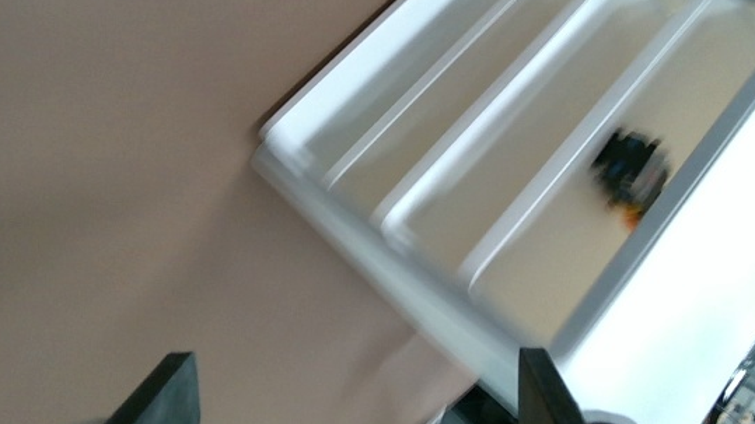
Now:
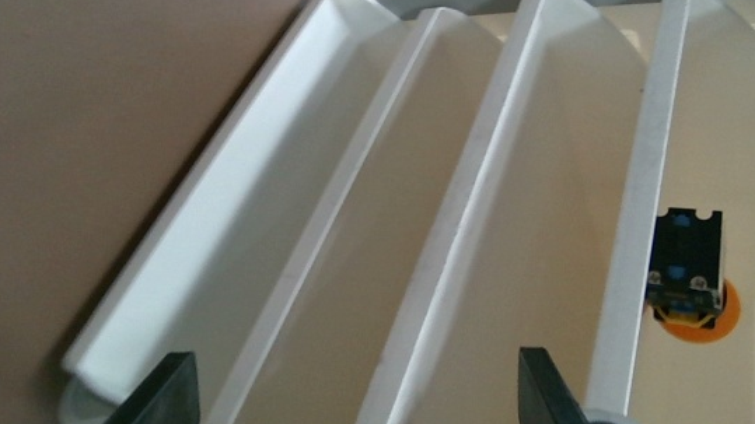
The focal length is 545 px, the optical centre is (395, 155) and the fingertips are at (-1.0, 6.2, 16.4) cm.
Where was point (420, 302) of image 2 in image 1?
[446, 143]
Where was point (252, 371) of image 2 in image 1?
[355, 156]
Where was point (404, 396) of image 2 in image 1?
[424, 186]
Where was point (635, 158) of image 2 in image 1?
[604, 96]
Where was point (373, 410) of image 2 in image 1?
[403, 184]
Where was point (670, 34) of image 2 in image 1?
[685, 19]
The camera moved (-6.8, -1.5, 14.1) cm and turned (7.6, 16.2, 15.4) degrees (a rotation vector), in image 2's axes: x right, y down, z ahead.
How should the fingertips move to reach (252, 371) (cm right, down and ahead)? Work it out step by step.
Same point in image 1: (355, 156)
Lens distortion: small
Without the rotation = (355, 156) rotated by (-7.6, -16.2, -15.4) degrees = (205, 264)
Shift in y = 264 - 371 = -107 px
Pixels from centre = 264 - 155 = 109 px
Depth = (focal length * move down - pixels from centre * move ahead) / shift = (545 * (-1.5) - 109 * 14.1) / (-107) = (-817.5 - 1536.9) / (-107) = -2354.4 / (-107) = 22.0 cm
Right of the camera = (x - centre x) * depth / focal length = (252 - 395) * 22.0 / 545 = -5.8 cm
Down from the camera = (y - centre y) * depth / focal length = (371 - 155) * 22.0 / 545 = 8.7 cm
From the fingertips = (right, down, depth) - fingertips = (-5.8, 8.7, 22.0) - (-1.0, 6.2, 16.4) = (-4.8, 2.5, 5.6) cm
Would closing now pinch that exact spot? no
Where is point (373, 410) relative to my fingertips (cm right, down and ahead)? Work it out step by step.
Same point in image 1: (403, 184)
Lens distortion: small
Without the rotation = (403, 184) rotated by (-7.6, -16.2, -15.4) degrees = (264, 277)
Shift in y = 277 - 410 = -133 px
Pixels from centre = 277 - 155 = 122 px
Depth = (focal length * move down - pixels from centre * move ahead) / shift = (545 * (-1.5) - 122 * 14.1) / (-133) = (-817.5 - 1720.2) / (-133) = -2537.7 / (-133) = 19.1 cm
Right of the camera = (x - centre x) * depth / focal length = (373 - 395) * 19.1 / 545 = -0.8 cm
Down from the camera = (y - centre y) * depth / focal length = (410 - 155) * 19.1 / 545 = 8.9 cm
From the fingertips = (right, down, depth) - fingertips = (-0.8, 8.9, 19.1) - (-1.0, 6.2, 16.4) = (0.2, 2.7, 2.7) cm
Would closing now pinch that exact spot? no
